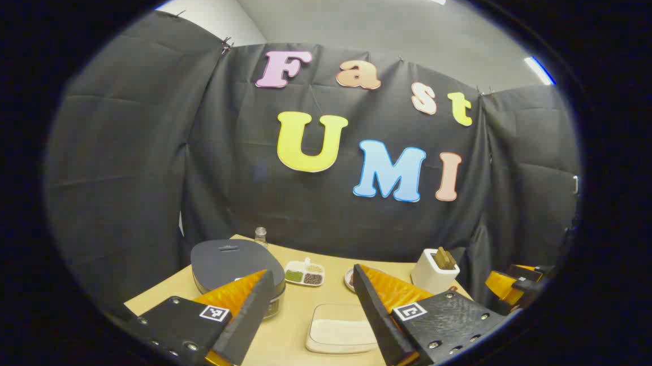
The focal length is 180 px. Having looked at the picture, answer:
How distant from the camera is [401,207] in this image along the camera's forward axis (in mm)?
944

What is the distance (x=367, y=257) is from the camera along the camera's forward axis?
0.947 metres

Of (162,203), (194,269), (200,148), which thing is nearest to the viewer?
(194,269)

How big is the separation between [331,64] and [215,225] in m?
1.303

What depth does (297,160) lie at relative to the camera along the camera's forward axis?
2.985 ft

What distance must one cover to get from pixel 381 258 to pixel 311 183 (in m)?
0.650

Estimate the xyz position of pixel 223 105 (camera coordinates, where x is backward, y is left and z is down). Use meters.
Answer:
(-0.852, 0.596, -0.524)

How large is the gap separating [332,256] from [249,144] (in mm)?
838

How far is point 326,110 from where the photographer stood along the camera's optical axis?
915mm

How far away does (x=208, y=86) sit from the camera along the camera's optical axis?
0.824 metres

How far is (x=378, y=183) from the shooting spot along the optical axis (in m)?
0.934

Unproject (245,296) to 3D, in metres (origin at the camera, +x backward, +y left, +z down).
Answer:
(-0.093, 0.054, 0.090)

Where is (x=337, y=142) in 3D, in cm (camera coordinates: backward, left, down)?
(-91.9, -6.0, -24.2)

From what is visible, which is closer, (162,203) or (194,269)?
(194,269)

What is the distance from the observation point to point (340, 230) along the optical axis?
93.4 cm

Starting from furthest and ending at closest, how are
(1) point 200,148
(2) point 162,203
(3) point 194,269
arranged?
1. (1) point 200,148
2. (2) point 162,203
3. (3) point 194,269

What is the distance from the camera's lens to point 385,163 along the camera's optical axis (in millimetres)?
928

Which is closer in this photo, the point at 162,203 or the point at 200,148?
the point at 162,203

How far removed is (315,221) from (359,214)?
23.7cm

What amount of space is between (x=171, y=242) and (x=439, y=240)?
1684mm

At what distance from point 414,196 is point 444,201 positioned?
9.33 inches

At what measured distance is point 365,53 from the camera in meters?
0.879
